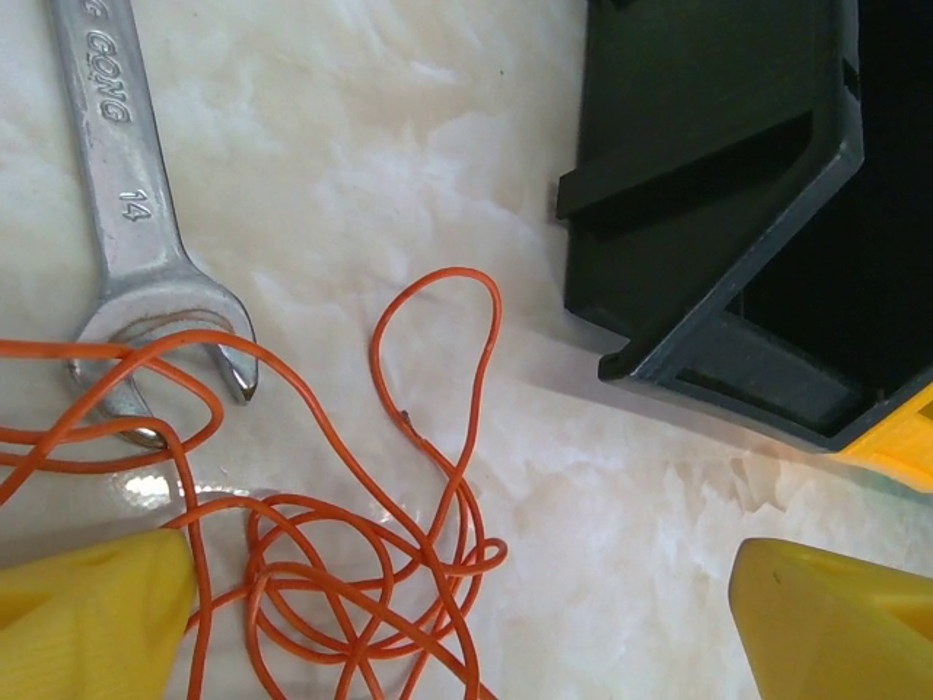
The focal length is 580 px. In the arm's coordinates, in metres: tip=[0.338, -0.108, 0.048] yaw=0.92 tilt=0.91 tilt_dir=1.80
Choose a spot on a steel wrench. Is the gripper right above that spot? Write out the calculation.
Steel wrench: at (124, 190)
Going straight down, the gripper lands at: (367, 545)
Gap right in the picture ~ -0.051 m
Gap up in the picture ~ 0.063 m
Picture right, in the arm's axes = (cos(yaw), sin(yaw)) = (cos(0.92), sin(0.92)) = (0.606, 0.796)
Picture up, in the arm's axes = (-sin(yaw), cos(yaw)) = (-0.796, 0.606)
Move = gap right * picture right + gap up * picture up = -0.051 * (0.606, 0.796) + 0.063 * (-0.796, 0.606) = (-0.081, -0.002) m
Goal = tip + move = (0.338, -0.108) + (-0.081, -0.002) = (0.257, -0.110) m
Distance to move = sqrt((-0.081)**2 + (-0.002)**2) = 0.081 m
Lined up (within 0.02 m)? 0.081 >= 0.02, so no
